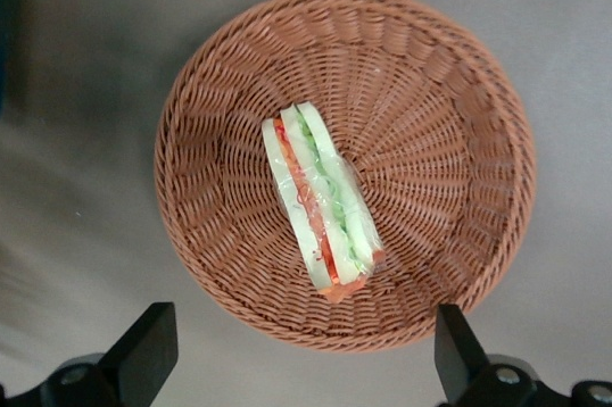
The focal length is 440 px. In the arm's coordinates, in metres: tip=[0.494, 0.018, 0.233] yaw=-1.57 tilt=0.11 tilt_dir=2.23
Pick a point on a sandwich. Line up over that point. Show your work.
Sandwich: pixel (321, 200)
Going straight down, the gripper lands at: (341, 194)
Error right in the image: about -0.014 m
Error up in the image: about -0.003 m
Image right, in the arm's axes = (cos(yaw), sin(yaw)) = (cos(-1.57), sin(-1.57)) = (0.001, -1.000)
Image up, in the arm's axes = (-sin(yaw), cos(yaw)) = (1.000, 0.001)
Move = error right * image right + error up * image up = -0.014 * (0.001, -1.000) + (-0.003) * (1.000, 0.001) = (-0.003, 0.014) m
Goal = tip + move = (0.494, 0.018) + (-0.003, 0.014) = (0.491, 0.032) m
Distance to move = sqrt((-0.003)^2 + 0.014^2) = 0.014 m
Lined up to begin with (within 0.02 m)? 0.014 < 0.02, so yes
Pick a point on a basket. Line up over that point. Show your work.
Basket: pixel (453, 94)
Going straight down, the gripper lands at: (341, 194)
Error right in the image: about 0.084 m
Error up in the image: about 0.064 m
Image right, in the arm's axes = (cos(yaw), sin(yaw)) = (cos(-1.57), sin(-1.57)) = (0.001, -1.000)
Image up, in the arm's axes = (-sin(yaw), cos(yaw)) = (1.000, 0.001)
Move = error right * image right + error up * image up = 0.084 * (0.001, -1.000) + 0.064 * (1.000, 0.001) = (0.064, -0.084) m
Goal = tip + move = (0.494, 0.018) + (0.064, -0.084) = (0.558, -0.066) m
Distance to move = sqrt(0.064^2 + (-0.084)^2) = 0.106 m
Lined up to begin with (within 0.02 m)? 0.106 >= 0.02, so no
